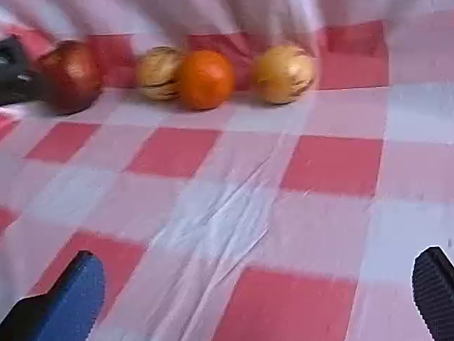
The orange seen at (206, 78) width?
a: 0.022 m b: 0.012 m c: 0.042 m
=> c
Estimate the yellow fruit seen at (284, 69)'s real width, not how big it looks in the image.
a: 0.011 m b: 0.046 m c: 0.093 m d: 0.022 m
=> b
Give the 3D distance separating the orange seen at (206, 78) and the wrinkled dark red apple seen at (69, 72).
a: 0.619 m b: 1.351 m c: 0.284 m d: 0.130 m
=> d
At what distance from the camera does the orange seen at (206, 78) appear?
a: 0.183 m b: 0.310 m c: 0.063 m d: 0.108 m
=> b
